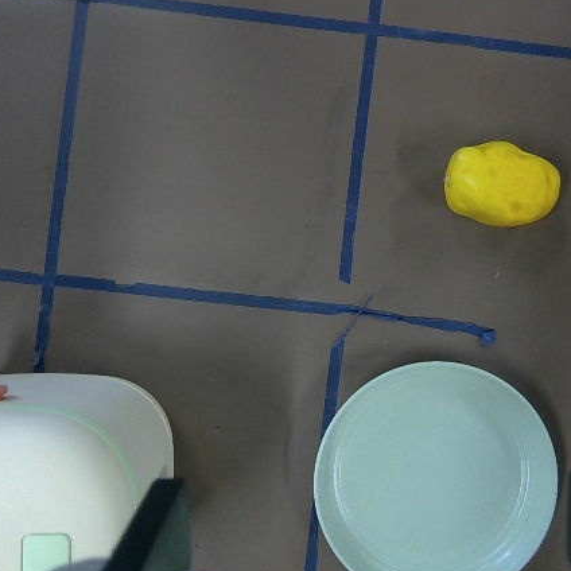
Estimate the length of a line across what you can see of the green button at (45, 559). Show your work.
Physical span ≈ 2.5 cm
Edge pixels: (22, 559), (69, 559)
Span in the image = 69 - 22 = 47 px
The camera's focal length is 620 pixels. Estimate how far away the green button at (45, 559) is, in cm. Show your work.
Depth = focal length · physical span / span in the image = 620 · 2.5 / 47 = 33.0 cm
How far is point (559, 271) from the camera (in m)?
0.528
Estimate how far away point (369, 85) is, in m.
0.523
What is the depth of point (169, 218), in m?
0.519
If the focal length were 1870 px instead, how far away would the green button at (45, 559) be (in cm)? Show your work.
Depth = focal length · physical span / span in the image = 1870 · 2.5 / 47 = 99.5 cm
